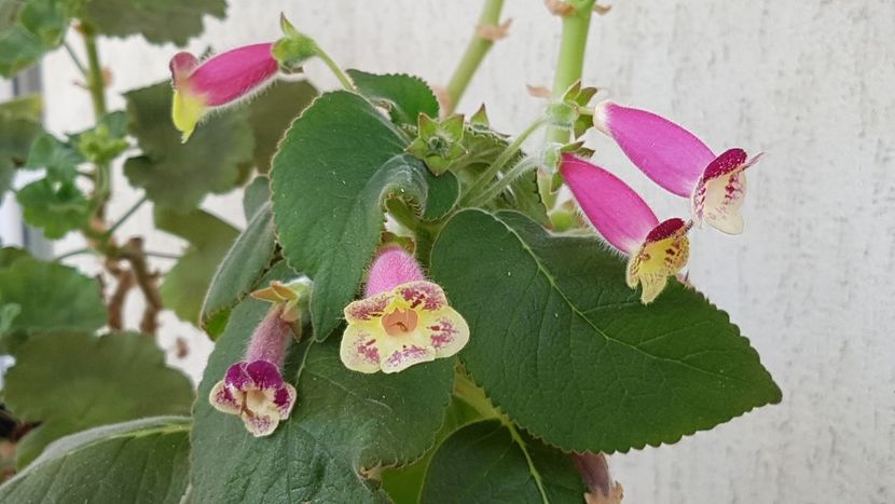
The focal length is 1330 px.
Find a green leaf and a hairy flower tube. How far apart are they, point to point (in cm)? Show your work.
Green leaf: at (589, 340), depth ≈ 22.4 cm
Hairy flower tube: at (682, 162), depth ≈ 22.0 cm
Gap in the image plane ≈ 3.3 cm
Depth gap = 22.4 - 22.0 = 0.4 cm
Total distance = √(gap in the image plane² + depth gap²) = √(3.3² + 0.4²) = 3.3 cm
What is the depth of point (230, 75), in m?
0.246
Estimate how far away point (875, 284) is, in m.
0.277
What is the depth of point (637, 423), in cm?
22.1
